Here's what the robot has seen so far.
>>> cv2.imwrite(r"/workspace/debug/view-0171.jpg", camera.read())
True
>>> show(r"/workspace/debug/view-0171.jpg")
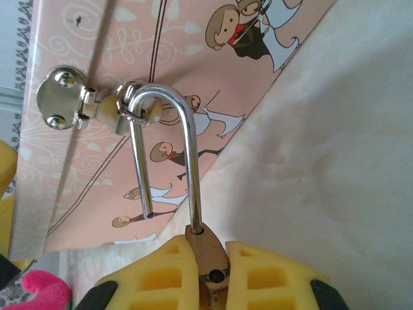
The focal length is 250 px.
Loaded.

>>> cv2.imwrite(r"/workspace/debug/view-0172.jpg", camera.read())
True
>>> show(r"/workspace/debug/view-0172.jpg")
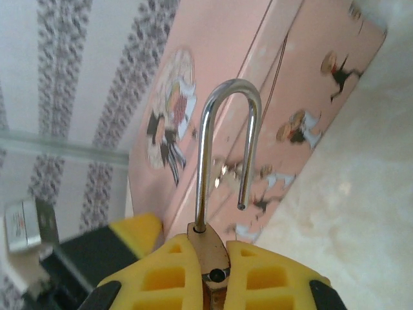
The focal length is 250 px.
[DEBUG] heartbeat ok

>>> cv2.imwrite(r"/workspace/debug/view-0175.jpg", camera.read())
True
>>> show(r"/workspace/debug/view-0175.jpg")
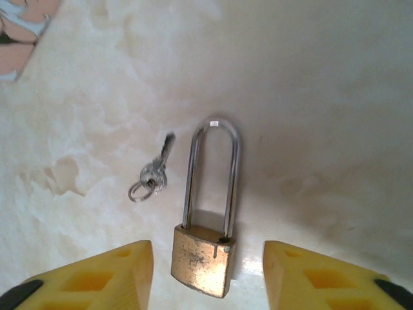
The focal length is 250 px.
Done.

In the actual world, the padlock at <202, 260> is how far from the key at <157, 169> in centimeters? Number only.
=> 5.2
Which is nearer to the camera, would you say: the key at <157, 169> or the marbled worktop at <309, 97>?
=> marbled worktop
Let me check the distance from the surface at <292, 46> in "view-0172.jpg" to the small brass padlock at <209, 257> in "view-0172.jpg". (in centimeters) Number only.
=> 11.7
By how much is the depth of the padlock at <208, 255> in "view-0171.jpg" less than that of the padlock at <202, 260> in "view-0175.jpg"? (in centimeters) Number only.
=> 3.7
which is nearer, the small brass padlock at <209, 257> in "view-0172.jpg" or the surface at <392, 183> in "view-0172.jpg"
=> small brass padlock at <209, 257> in "view-0172.jpg"
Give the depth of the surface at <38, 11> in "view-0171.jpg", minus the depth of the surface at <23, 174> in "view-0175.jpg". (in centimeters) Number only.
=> -13.5
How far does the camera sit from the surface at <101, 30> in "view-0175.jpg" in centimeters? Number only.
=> 14.3
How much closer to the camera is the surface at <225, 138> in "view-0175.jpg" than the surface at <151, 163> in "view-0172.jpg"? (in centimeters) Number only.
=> 13.5
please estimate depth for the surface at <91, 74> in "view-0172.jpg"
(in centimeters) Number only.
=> 50.2
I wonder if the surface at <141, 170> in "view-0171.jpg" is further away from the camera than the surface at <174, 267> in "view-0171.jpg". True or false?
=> true
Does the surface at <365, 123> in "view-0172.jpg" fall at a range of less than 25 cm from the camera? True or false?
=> true
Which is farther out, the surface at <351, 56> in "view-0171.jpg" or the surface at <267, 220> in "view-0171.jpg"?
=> surface at <267, 220> in "view-0171.jpg"
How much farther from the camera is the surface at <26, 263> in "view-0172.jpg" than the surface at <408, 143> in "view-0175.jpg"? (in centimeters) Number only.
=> 11.9
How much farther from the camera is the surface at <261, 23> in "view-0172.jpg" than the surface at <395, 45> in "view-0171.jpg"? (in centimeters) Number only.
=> 5.1
